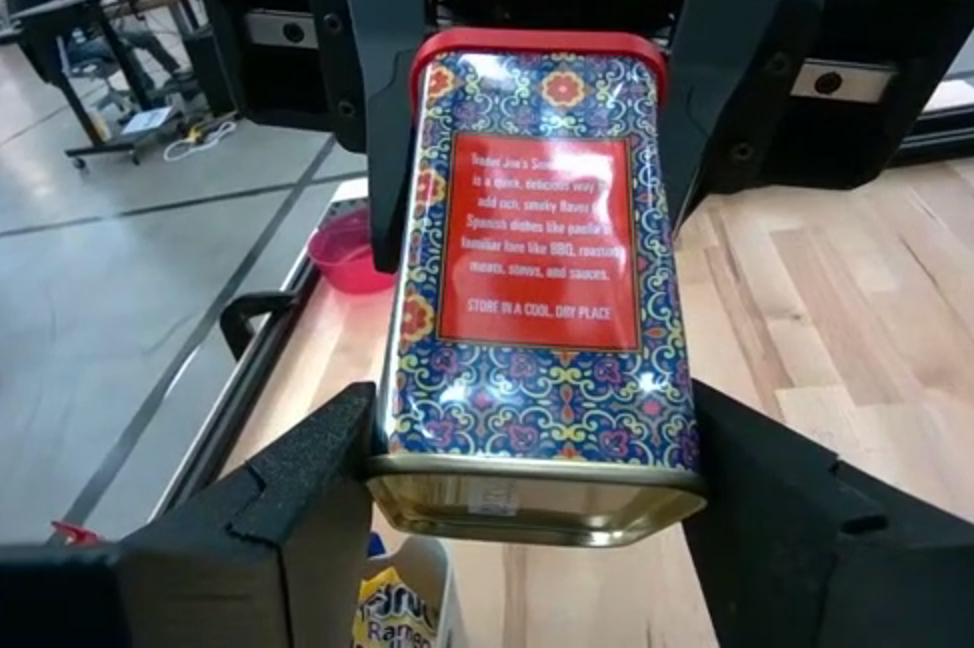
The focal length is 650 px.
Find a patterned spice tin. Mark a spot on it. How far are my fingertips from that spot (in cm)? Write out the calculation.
Where the fingertips would meet: pixel (517, 407), depth ~ 11.0 cm
Patterned spice tin: pixel (539, 425), depth ~ 8.4 cm
Forward = object depth - fingertip depth = 8.4 - 11.0 = -2.6 cm
Right of the fingertips ~ 0.0 cm
Down from the fingertips ~ -0.2 cm
Total distance = sqrt(forward**2 + right**2 + down**2) = sqrt((-2.6)**2 + 0.0**2 + (-0.2)**2) = 2.6 cm
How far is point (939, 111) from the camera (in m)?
0.640
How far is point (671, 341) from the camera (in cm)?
8.9
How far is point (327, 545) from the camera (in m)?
0.076
